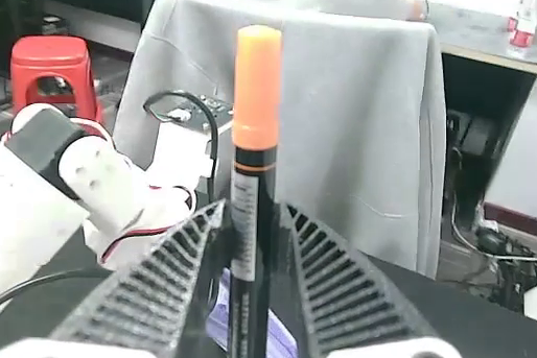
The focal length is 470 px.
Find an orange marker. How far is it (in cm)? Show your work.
Pixel: (255, 219)
Edge pixels: (230, 206), (274, 207)
Size in the image = √((274 − 230)² + (207 − 206)²) = 44 px
True size ≈ 1.2 cm
Depth = focal length × true size / size in the image = 470 × 1.2 / 44 = 12.8 cm
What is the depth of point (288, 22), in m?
0.687
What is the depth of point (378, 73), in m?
0.710
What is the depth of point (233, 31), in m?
0.705
